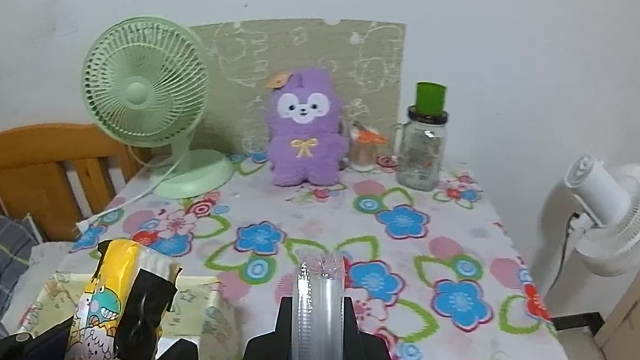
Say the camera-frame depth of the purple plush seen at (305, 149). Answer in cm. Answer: 57.6
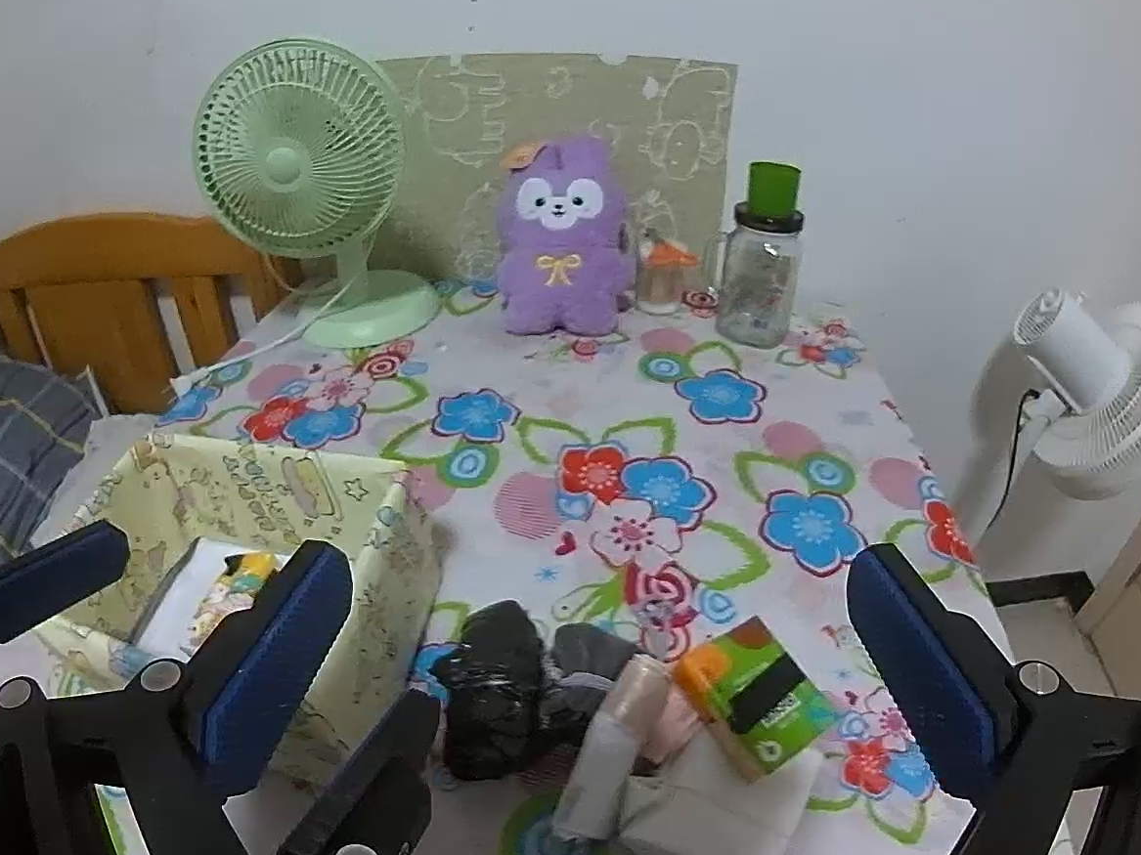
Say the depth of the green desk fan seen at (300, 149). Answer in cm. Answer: 45.4
